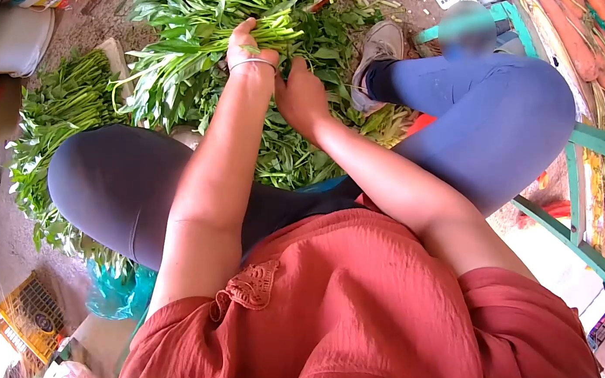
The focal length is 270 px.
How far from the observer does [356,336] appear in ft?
0.451

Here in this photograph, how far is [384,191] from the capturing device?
301mm

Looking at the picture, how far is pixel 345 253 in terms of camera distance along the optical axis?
223mm

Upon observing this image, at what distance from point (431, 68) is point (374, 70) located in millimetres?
152

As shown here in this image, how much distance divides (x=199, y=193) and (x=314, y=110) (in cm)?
18.3

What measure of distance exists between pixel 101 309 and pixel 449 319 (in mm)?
902

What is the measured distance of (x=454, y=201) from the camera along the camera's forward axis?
0.785 ft

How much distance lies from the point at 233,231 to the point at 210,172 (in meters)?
0.069

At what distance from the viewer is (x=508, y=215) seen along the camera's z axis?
0.725m

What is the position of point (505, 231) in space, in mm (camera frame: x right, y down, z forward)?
(727, 128, 743)

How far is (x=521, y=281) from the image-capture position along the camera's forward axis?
128 mm

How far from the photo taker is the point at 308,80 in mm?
351

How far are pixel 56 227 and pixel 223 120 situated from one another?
2.174 ft

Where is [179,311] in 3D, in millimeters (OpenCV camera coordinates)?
(-95, 92, 175)

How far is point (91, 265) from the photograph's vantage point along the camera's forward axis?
2.111ft

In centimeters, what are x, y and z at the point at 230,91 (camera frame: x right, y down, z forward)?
(-8.4, -11.8, 29.6)

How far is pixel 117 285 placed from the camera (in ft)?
2.012

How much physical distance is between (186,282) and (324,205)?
187 mm
